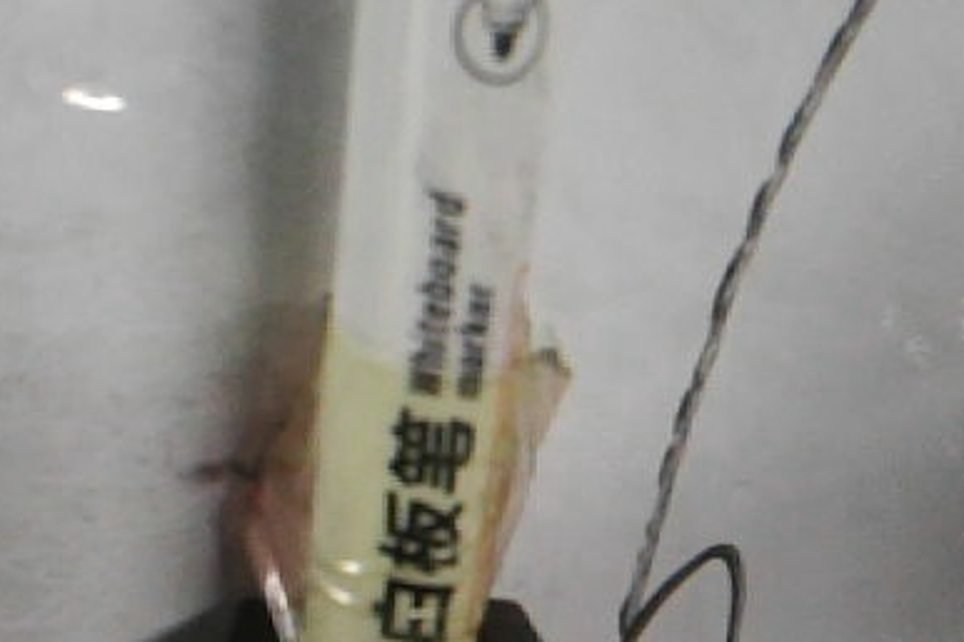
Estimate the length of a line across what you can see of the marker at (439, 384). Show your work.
True size ≈ 1.3 cm
Endpoints: (324, 369), (512, 394)
Apparent size = √((512 - 324)² + (394 - 369)²) = 190 px
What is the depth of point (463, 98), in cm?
7.8
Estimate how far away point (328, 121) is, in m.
0.101
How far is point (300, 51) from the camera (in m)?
0.098
